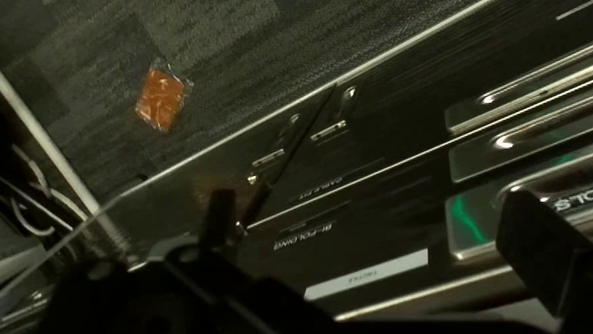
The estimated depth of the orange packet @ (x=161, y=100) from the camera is 1.176 m.
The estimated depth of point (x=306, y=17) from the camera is 1.023 m.
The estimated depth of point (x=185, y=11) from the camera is 1.075 m.
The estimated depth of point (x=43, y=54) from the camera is 1.201 m.
